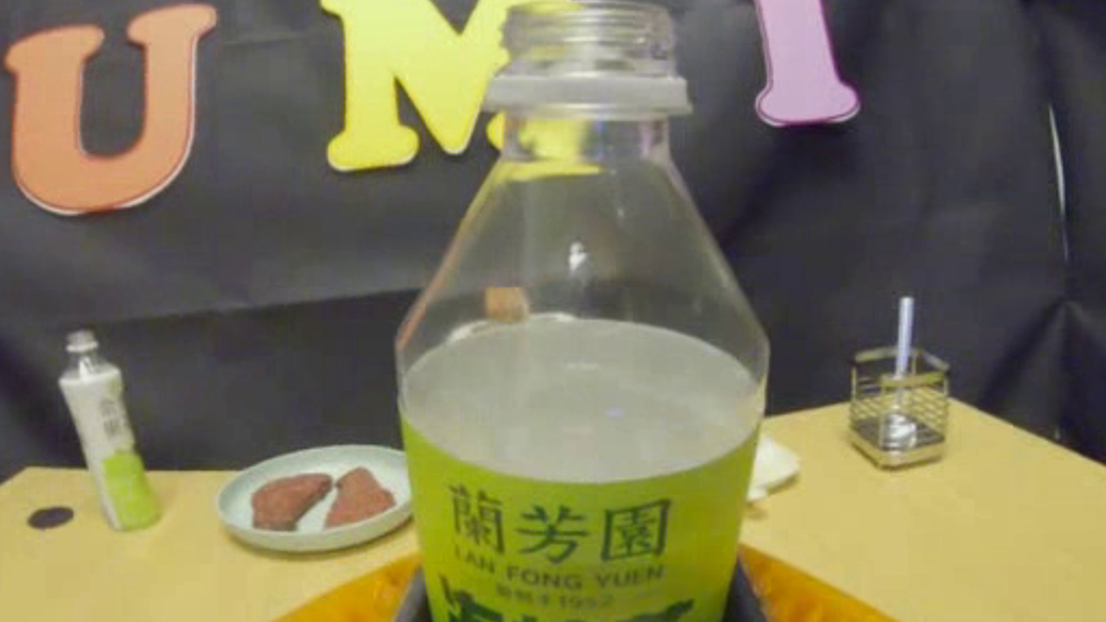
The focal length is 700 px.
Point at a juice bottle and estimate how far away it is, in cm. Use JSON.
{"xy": [577, 331], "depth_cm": 9.9}
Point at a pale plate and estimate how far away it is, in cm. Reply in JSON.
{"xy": [309, 536], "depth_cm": 48.7}
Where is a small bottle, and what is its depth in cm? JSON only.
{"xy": [89, 381], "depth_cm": 47.8}
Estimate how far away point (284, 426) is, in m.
0.766
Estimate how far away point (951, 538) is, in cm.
42.1
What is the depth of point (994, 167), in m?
0.902
